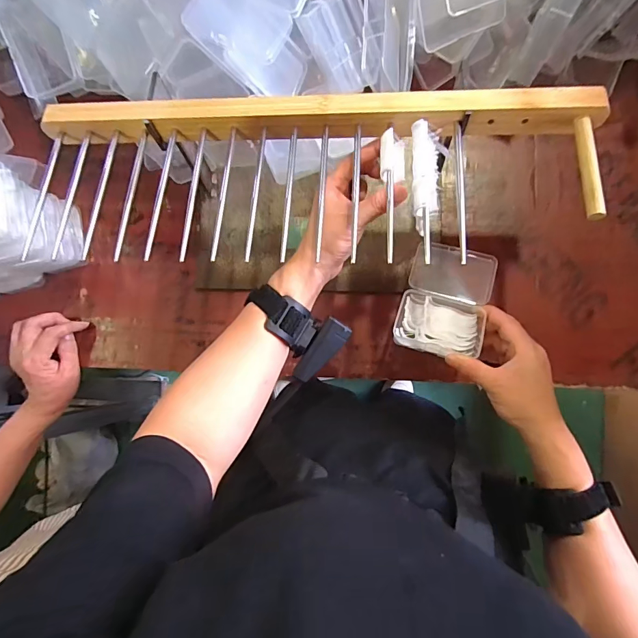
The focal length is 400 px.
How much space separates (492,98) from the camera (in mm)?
326

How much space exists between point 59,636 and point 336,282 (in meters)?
0.388

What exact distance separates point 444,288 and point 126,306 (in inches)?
15.24

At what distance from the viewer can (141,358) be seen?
0.499m

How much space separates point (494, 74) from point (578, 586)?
1.742 feet

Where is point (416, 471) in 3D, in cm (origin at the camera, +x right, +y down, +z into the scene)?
(8.7, 13.6, 35.7)

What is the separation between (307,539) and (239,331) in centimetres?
19.1

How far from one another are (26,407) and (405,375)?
0.462 meters

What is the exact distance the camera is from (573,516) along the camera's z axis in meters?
0.340

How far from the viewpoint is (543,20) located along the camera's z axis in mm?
388

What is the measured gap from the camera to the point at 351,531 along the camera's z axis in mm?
223

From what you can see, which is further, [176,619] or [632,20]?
[632,20]

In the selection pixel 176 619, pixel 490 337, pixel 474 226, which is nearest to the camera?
pixel 176 619

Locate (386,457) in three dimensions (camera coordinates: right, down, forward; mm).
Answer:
(61, 126, 365)

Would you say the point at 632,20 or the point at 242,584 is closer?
the point at 242,584

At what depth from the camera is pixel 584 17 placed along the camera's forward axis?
1.334 feet

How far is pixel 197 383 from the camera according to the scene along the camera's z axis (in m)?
0.334

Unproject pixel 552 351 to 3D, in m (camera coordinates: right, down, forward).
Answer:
(0.266, 0.037, 0.454)

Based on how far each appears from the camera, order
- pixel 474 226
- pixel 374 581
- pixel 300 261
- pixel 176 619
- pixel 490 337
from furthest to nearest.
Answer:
pixel 474 226
pixel 490 337
pixel 300 261
pixel 374 581
pixel 176 619

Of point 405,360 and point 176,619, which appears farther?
point 405,360

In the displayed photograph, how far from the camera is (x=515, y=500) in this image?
14.66 inches

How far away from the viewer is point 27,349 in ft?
1.571

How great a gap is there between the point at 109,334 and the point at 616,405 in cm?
145.5
